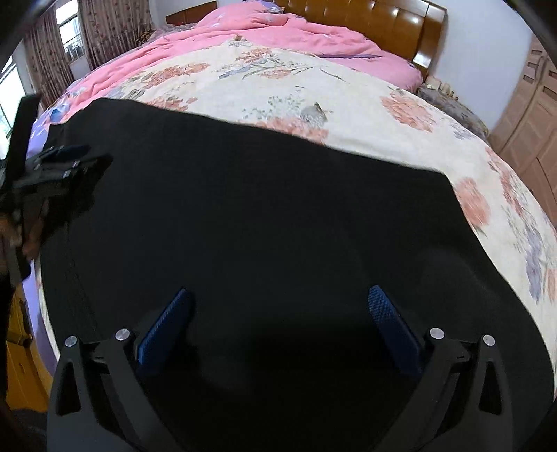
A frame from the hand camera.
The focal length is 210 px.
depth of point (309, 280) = 4.6 in
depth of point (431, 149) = 8.0 in
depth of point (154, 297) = 4.3 in
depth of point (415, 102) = 10.3 in
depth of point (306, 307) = 4.3 in
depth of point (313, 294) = 4.4 in
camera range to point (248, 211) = 5.4 in
